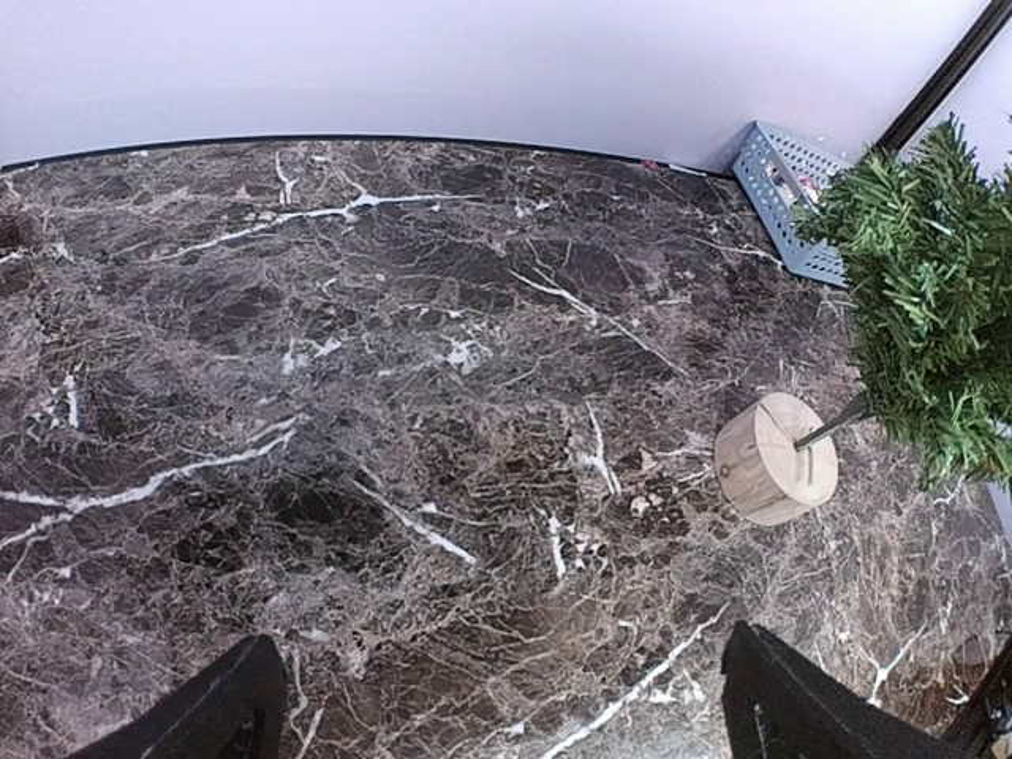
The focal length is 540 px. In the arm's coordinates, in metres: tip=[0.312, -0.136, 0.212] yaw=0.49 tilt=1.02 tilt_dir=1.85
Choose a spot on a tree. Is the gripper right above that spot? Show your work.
Tree: pixel (919, 228)
Going straight down, the gripper lands at: (381, 680)
Gap right in the picture ≈ 0.191 m
Gap up in the picture ≈ 0.156 m
Picture right, in the arm's axes = (cos(yaw), sin(yaw)) = (cos(0.49), sin(0.49)) = (0.882, 0.471)
Picture up, in the arm's axes = (-sin(yaw), cos(yaw)) = (-0.471, 0.882)
Move = gap right × picture right + gap up × picture up = 0.191 × (0.882, 0.471) + 0.156 × (-0.471, 0.882) = (0.095, 0.228) m
Goal = tip + move = (0.312, -0.136) + (0.095, 0.228) = (0.407, 0.092) m
Length of the move = √(0.095² + 0.228²) = 0.247 m
Lined up (within 0.02 m)? 0.247 ≥ 0.02, so no
